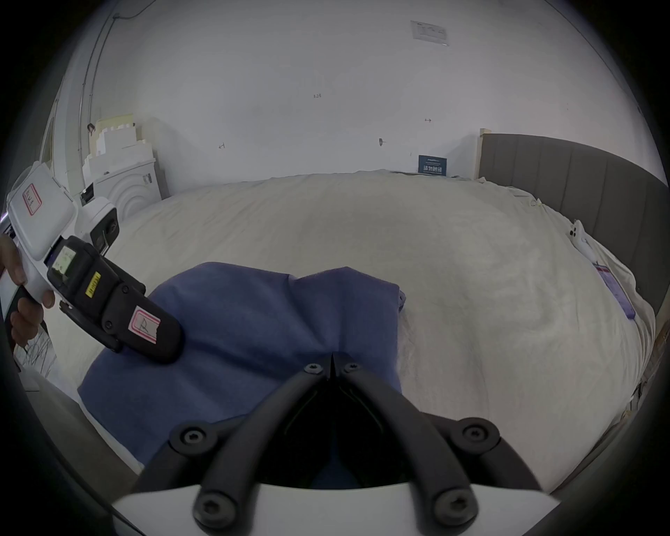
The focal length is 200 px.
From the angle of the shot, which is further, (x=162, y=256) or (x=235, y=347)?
(x=162, y=256)

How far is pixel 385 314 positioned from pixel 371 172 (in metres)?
0.97

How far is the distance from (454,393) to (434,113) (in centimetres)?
125.9

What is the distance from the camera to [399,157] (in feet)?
3.16

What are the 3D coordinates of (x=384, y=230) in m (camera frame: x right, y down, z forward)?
(0.075, -0.059, 0.295)

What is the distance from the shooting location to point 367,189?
0.51 metres

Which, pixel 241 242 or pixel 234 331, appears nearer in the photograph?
pixel 234 331

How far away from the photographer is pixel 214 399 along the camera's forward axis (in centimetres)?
9.7

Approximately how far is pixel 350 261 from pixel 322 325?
11.7cm

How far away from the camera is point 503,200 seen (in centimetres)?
44.7

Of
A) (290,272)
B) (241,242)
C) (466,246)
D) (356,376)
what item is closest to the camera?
(356,376)

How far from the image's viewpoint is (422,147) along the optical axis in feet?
2.99

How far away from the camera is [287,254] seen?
0.25 meters

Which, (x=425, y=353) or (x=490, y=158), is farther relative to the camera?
(x=490, y=158)

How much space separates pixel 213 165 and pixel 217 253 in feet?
3.95

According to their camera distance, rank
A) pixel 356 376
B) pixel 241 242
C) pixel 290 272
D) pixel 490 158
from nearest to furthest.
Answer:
pixel 356 376, pixel 290 272, pixel 241 242, pixel 490 158

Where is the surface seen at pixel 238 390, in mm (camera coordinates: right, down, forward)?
(-64, 80, 104)

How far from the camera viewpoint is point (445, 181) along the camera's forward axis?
2.244 ft

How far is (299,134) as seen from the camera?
935 millimetres

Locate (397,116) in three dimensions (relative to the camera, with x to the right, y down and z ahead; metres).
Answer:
(0.337, -0.823, 0.835)

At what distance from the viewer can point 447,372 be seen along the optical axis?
0.11m

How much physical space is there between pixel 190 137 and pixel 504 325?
1694mm

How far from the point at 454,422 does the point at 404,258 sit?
0.20m
